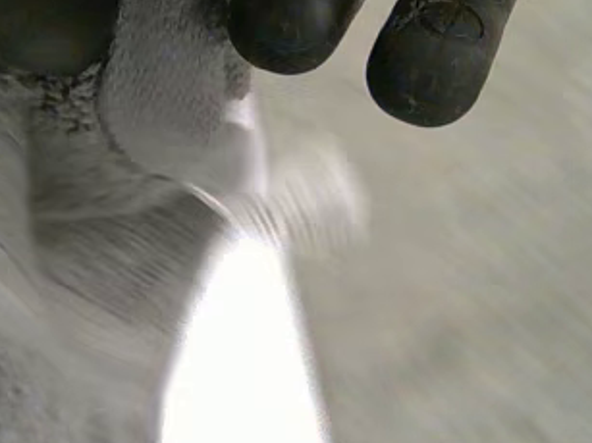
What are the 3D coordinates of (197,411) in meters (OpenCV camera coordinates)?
(-0.055, 0.103, 0.426)

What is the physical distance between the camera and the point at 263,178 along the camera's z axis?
2.313 ft

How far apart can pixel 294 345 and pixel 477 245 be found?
0.166 metres

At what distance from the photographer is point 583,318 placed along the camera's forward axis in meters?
0.603

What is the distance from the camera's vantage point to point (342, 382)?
650 mm

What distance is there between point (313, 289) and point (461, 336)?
0.410 feet

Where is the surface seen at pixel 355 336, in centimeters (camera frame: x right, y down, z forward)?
(4.7, 9.2, 65.4)

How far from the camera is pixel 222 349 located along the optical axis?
0.482m

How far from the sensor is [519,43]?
657 mm

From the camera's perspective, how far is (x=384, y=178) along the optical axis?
0.672m

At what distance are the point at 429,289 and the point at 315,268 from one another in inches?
3.79

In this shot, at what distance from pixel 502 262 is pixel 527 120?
118mm

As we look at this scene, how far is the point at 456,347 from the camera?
2.059 feet

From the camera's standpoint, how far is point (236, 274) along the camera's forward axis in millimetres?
545

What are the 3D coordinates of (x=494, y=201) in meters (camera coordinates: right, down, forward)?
(0.157, -0.018, 0.639)

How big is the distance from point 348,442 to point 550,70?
34.2 centimetres

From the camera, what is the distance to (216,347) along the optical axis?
0.473m

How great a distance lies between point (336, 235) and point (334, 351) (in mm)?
97
